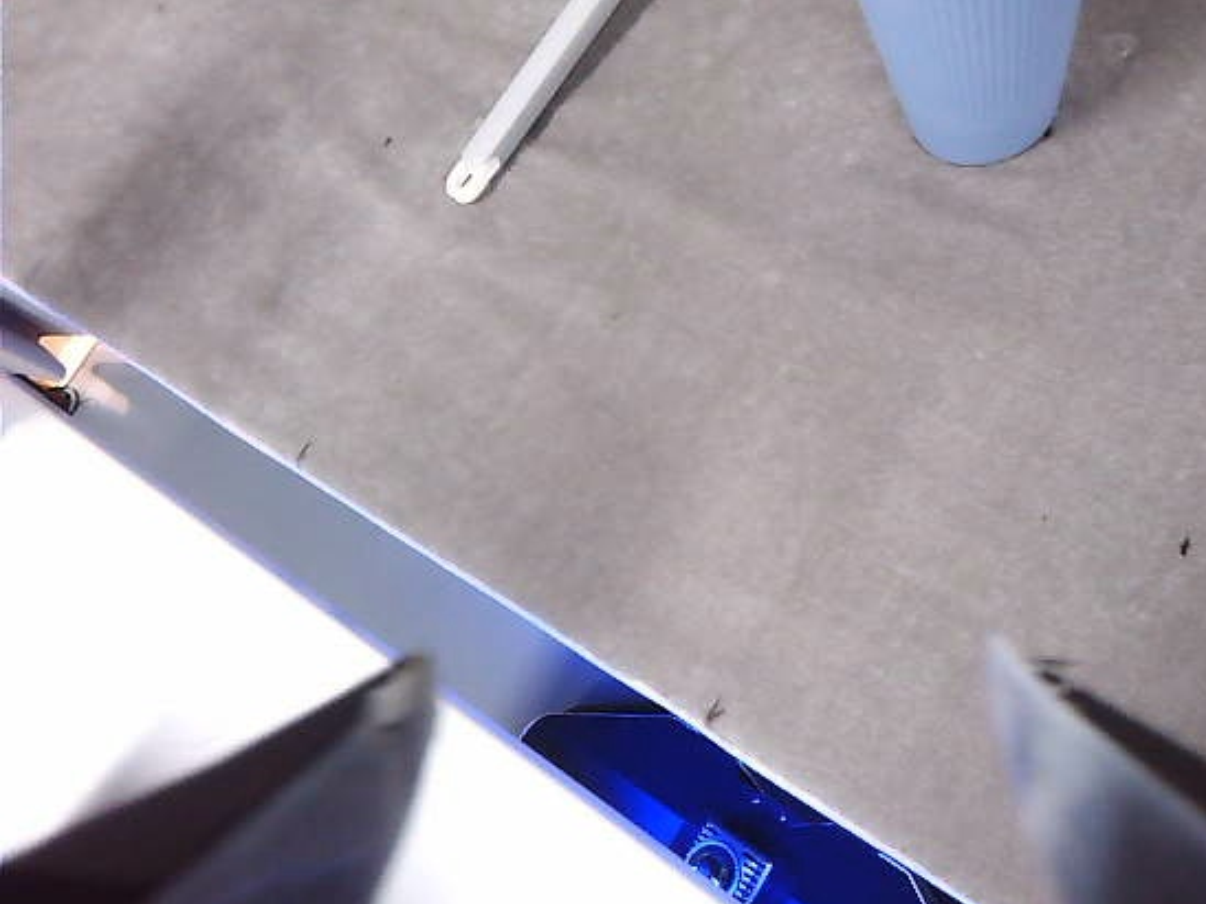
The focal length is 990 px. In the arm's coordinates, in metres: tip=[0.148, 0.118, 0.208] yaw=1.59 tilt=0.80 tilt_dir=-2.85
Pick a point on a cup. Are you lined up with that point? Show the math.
Cup: at (978, 47)
Going straight down, the gripper lands at: (884, 803)
Error right in the image ~ 0.049 m
Error up in the image ~ 0.214 m
Image right, in the arm's axes = (cos(yaw), sin(yaw)) = (cos(1.59), sin(1.59)) = (-0.019, 1.000)
Image up, in the arm's axes = (-sin(yaw), cos(yaw)) = (-1.000, -0.019)
Move = error right * image right + error up * image up = 0.049 * (-0.019, 1.000) + 0.214 * (-1.000, -0.019) = (-0.215, 0.045) m
New position = tip + move = (0.148, 0.118) + (-0.215, 0.045) = (-0.067, 0.163) m
Distance to move = sqrt((-0.215)**2 + 0.045**2) = 0.220 m
Lined up (within 0.02 m)? 0.220 >= 0.02, so no
